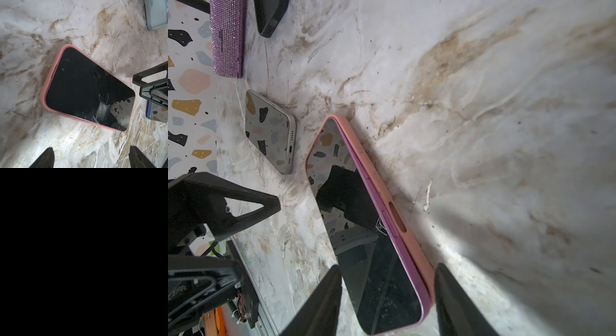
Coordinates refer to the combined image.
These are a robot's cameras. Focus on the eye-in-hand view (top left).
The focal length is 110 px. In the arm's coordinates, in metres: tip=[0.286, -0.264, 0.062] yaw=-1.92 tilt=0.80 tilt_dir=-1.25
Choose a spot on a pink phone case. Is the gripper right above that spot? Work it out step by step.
Pink phone case: at (43, 92)
Going straight down, the gripper lands at: (64, 135)
Gap right in the image ≈ -0.027 m
Gap up in the image ≈ 0.051 m
Image right, in the arm's axes = (cos(yaw), sin(yaw)) = (cos(-1.92), sin(-1.92)) = (-0.342, -0.940)
Image up, in the arm's axes = (-sin(yaw), cos(yaw)) = (0.940, -0.342)
Move = gap right × image right + gap up × image up = -0.027 × (-0.342, -0.940) + 0.051 × (0.940, -0.342) = (0.057, 0.008) m
Goal = tip + move = (0.286, -0.264) + (0.057, 0.008) = (0.343, -0.256) m
Distance to move = √(0.057² + 0.008²) = 0.058 m
Lined up (within 0.02 m)? 0.058 ≥ 0.02, so no
